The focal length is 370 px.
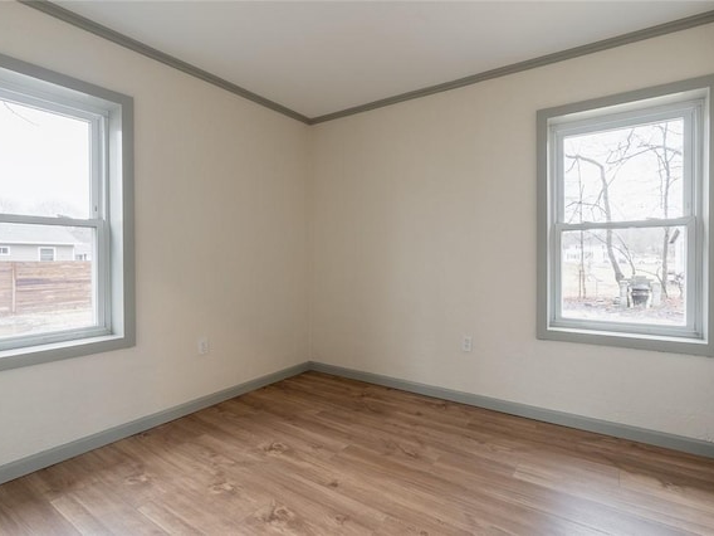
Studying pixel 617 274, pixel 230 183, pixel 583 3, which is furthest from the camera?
pixel 230 183

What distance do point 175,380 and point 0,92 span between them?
2.08 m

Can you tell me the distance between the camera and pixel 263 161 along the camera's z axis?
351 cm

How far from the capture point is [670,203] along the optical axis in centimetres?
242

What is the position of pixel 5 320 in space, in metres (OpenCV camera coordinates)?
(-2.03, 0.30, 2.20)

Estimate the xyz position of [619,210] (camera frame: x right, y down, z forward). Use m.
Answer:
(1.84, -0.40, 2.58)

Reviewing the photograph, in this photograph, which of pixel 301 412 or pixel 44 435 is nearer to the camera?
pixel 44 435

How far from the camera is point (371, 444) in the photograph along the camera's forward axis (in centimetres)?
241

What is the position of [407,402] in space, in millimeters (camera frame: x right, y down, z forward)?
(429, 1126, 3126)

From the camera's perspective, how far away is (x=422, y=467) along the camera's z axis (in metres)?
2.14

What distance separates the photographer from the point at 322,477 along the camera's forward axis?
206 cm

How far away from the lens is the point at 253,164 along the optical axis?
3.42 m

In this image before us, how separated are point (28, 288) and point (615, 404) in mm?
3807

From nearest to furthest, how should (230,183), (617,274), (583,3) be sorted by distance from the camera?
(583,3) → (617,274) → (230,183)

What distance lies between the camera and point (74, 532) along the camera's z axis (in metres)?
1.67

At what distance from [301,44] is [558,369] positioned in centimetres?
294

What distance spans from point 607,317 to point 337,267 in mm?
2364

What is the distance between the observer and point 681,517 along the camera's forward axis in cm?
170

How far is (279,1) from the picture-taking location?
2.15m

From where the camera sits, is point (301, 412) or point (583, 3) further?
point (301, 412)

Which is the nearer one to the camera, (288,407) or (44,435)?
(44,435)

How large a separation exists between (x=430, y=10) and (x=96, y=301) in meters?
2.84

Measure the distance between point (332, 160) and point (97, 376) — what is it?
270 centimetres
